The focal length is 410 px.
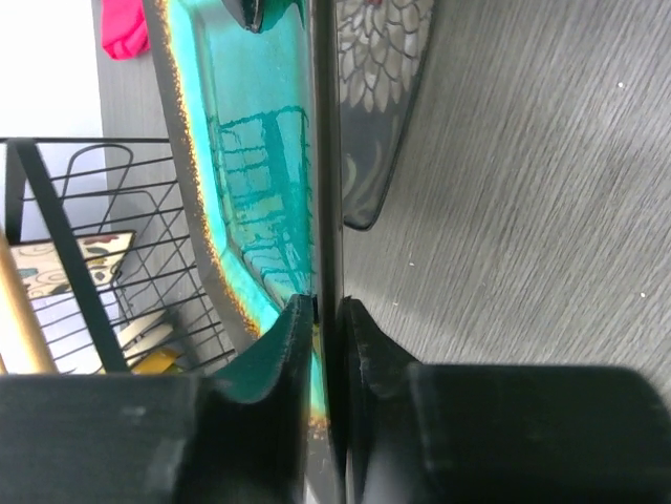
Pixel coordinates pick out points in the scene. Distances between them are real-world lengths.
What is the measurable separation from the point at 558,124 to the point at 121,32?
0.43m

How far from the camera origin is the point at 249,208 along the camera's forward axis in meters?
0.21

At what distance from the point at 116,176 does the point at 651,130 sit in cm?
61.1

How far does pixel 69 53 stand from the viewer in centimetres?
51.7

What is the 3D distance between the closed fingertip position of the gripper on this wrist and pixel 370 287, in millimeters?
155

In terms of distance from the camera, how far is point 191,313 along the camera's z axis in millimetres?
517

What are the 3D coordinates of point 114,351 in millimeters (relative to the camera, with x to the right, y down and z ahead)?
(-152, 66, 280)

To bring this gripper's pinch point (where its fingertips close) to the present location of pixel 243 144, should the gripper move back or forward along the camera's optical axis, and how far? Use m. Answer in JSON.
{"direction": "forward", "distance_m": 0.044}

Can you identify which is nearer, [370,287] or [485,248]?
[485,248]

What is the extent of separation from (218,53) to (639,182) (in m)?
0.19

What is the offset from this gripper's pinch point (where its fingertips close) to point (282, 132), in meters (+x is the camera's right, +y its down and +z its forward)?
(-0.018, -0.067, 0.016)

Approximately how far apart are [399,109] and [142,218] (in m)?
0.45

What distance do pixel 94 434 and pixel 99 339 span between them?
0.946 ft

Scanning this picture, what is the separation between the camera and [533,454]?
3.0 cm

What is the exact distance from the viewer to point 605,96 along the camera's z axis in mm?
176

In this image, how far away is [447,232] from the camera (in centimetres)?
24.7

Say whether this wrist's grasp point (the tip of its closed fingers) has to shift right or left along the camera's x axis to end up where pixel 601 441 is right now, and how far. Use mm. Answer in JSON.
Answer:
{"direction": "right", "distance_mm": 24}

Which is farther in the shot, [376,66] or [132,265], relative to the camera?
[132,265]

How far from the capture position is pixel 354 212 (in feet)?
0.85

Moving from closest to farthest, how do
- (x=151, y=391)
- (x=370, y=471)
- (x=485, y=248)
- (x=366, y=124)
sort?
(x=151, y=391), (x=370, y=471), (x=485, y=248), (x=366, y=124)

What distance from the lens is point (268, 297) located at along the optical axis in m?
0.21

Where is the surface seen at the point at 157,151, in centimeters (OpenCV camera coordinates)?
(-20.9, -12.0, 47.8)

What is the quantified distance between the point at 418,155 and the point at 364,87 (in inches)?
2.10

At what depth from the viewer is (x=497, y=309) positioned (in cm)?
23.7

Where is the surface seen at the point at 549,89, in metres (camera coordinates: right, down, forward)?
(0.100, -0.077, 0.190)

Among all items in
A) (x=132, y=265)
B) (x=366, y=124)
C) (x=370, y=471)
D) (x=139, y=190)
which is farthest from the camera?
(x=132, y=265)

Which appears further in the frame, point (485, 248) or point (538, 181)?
point (485, 248)
